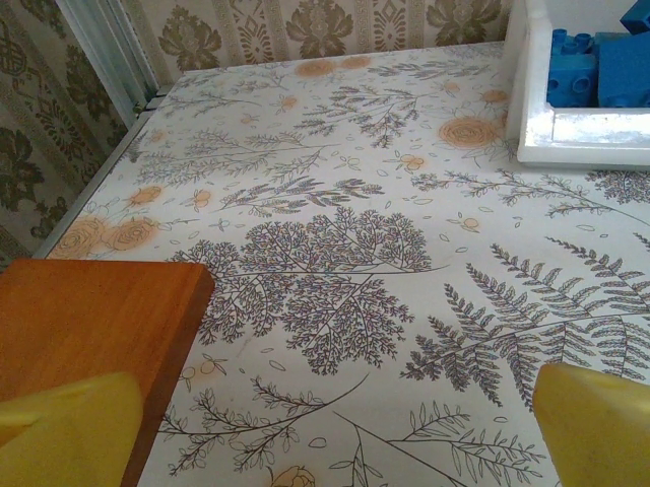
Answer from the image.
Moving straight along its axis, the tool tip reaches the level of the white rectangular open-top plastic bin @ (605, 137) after fourteen centimetres.
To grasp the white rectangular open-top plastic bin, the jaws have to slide right.
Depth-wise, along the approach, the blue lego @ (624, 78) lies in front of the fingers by sixteen centimetres.
